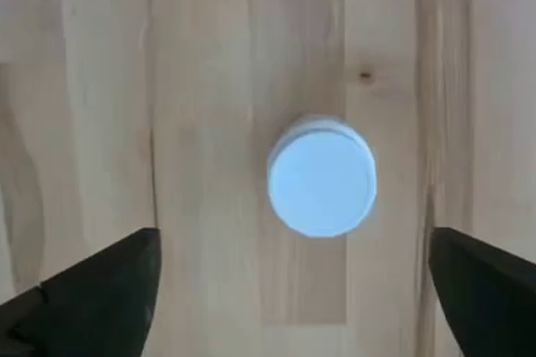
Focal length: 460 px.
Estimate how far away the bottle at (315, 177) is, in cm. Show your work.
Physical size ≈ 3.5 cm
Endpoints: (267, 177), (376, 177)
Size in pixels = 376 - 267 = 109 px
Distance = focal length · physical size / size in pixels = 460 · 3.5 / 109 = 14.8 cm
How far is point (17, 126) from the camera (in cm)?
22.7
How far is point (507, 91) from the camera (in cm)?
20.1
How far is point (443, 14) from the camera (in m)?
0.20
